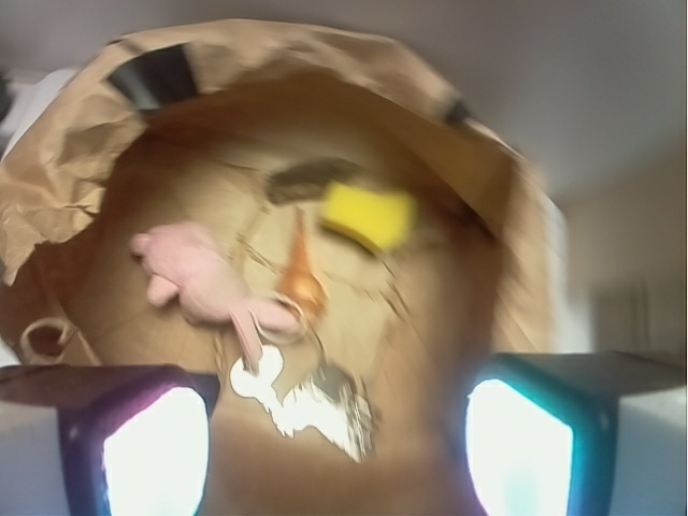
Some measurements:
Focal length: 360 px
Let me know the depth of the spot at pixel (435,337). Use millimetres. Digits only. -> 245
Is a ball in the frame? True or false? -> false
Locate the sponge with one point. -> (369,214)
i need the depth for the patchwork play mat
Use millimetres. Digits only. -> not in the image
